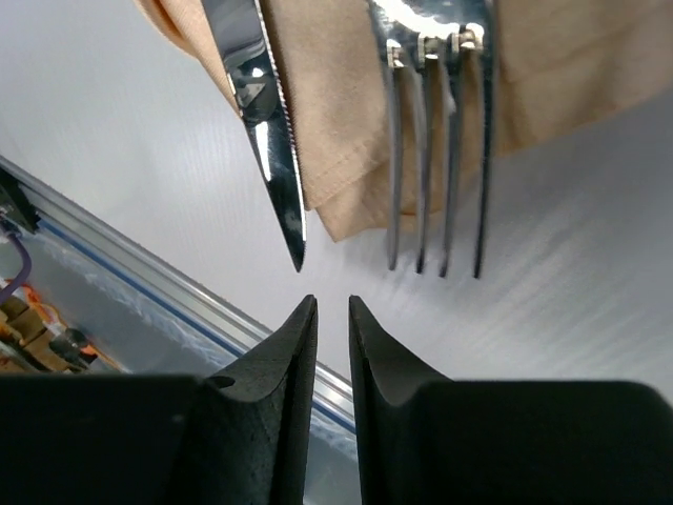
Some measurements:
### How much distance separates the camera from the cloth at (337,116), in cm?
Roughly 9.4cm.

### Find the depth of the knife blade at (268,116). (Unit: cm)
Roughly 9.9cm.

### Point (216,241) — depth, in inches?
Roughly 8.3in.

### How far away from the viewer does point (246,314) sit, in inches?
Roughly 10.1in.

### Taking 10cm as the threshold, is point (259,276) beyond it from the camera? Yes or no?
Yes.

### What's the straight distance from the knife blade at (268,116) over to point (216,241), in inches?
Roughly 4.8in.

